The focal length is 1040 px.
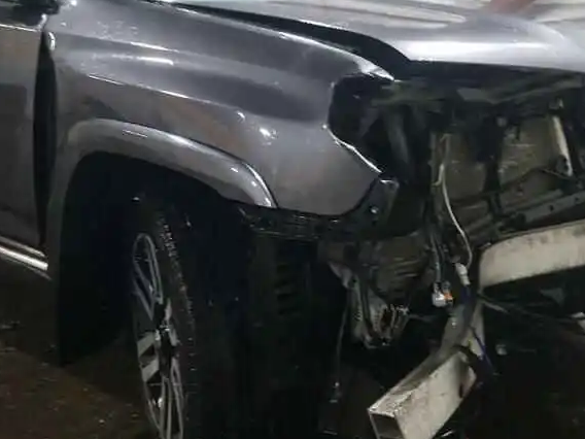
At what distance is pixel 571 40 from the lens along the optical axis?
234cm

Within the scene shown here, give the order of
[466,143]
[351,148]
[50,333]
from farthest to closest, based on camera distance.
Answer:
[50,333] > [466,143] > [351,148]

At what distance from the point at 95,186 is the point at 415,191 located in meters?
0.88

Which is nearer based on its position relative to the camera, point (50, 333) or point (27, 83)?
point (27, 83)

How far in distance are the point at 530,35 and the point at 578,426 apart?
1.27 metres

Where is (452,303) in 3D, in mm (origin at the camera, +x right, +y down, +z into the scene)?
(362, 188, 2455)

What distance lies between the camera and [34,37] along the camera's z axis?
2780 millimetres

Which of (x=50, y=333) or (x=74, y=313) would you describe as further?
(x=50, y=333)

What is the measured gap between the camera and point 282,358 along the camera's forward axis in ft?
8.04

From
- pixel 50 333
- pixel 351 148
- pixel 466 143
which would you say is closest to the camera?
pixel 351 148

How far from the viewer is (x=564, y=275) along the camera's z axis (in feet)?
8.95

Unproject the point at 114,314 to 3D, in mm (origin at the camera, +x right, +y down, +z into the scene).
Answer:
(-511, 273, 2994)

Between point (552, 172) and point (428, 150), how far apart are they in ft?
1.90

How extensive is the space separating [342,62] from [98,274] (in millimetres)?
1048

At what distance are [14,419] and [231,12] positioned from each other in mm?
1441

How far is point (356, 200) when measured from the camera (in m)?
2.15

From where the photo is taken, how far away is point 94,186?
2.72 m

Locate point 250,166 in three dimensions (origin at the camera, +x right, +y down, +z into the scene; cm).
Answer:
(-9, -11, 223)

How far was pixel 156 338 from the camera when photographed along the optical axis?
8.88ft

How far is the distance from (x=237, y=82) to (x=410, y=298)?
64 centimetres

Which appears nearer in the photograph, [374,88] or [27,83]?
[374,88]

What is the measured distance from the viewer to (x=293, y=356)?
8.06 ft

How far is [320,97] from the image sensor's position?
2182 millimetres
